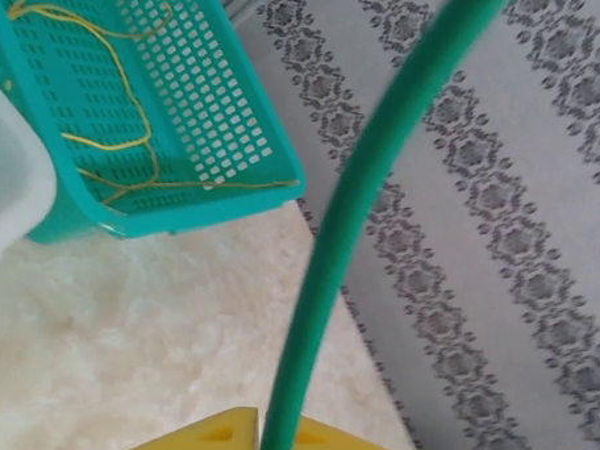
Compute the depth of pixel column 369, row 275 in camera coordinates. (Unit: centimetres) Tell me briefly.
Maybe 72.9 cm.
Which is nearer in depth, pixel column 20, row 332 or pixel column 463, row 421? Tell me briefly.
Pixel column 20, row 332.
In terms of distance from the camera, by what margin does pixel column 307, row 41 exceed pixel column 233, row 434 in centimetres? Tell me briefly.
Estimated 65.4 cm.
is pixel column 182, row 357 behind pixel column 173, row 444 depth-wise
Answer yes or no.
Yes
